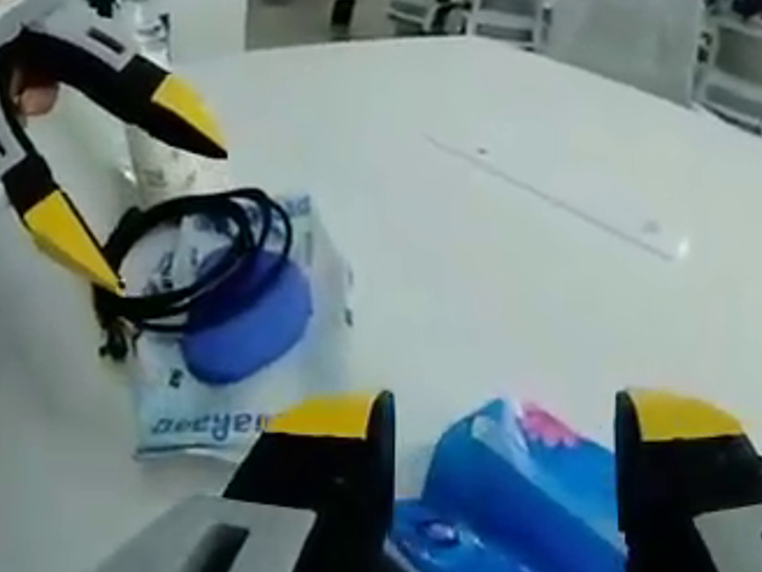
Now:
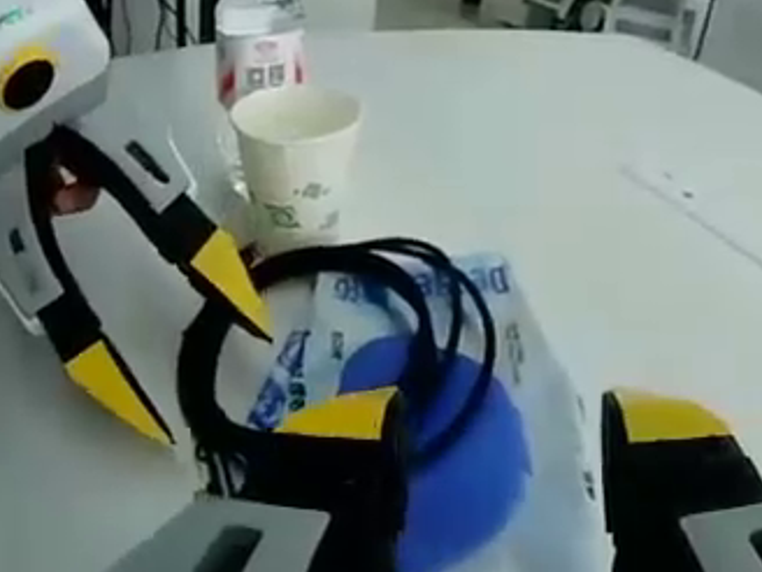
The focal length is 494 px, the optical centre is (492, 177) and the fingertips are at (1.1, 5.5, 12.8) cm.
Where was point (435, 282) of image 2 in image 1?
[259, 212]
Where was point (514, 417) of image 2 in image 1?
[303, 288]
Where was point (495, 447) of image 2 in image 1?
[287, 311]
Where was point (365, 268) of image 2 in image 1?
[215, 209]
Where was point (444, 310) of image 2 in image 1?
[260, 225]
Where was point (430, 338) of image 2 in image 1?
[250, 242]
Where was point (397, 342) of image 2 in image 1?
[226, 248]
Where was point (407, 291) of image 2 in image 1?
[239, 218]
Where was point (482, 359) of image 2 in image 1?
[284, 252]
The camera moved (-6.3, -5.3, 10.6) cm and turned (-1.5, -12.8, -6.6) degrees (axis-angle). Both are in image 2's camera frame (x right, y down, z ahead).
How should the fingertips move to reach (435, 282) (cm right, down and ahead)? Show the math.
Same point in image 1: (259, 212)
Lens distortion: large, but it mostly cancels out here
With the camera's turn undone = (259, 212) rotated by (1.5, 12.8, 6.6) degrees = (381, 178)
Parallax in y = 178 - 282 = -104 px
Pixels from centre = 178 - 177 = 1 px
Depth = (focal length * move down - pixels from centre * move ahead) / parallax = (494 * (-5.3) - 1 * 10.6) / (-104) = (-2618.2 - 10.6) / (-104) = -2628.8 / (-104) = 25.3 cm
Right of the camera = (x - centre x) * depth / focal length = (435 - 492) * 25.3 / 494 = -2.9 cm
Down from the camera = (y - centre y) * depth / focal length = (282 - 177) * 25.3 / 494 = 5.4 cm
Offset = (right, down, depth) - fingertips = (-2.9, 5.4, 25.3) - (1.1, 5.5, 12.8) = (-4.0, -0.1, 12.5) cm
Would the fingertips close on that exact spot? no
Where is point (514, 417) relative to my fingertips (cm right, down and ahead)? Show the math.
Same point in image 1: (303, 288)
Lens distortion: too large to triangulate
Estimated depth ≈ 18.6 cm
Right of the camera ≈ 0.9 cm
Down from the camera ≈ 9.9 cm
Offset = (right, down, depth) - fingertips = (0.9, 9.9, 18.6) - (1.1, 5.5, 12.8) = (-0.2, 4.4, 5.8) cm
Would the fingertips close on that exact spot? no
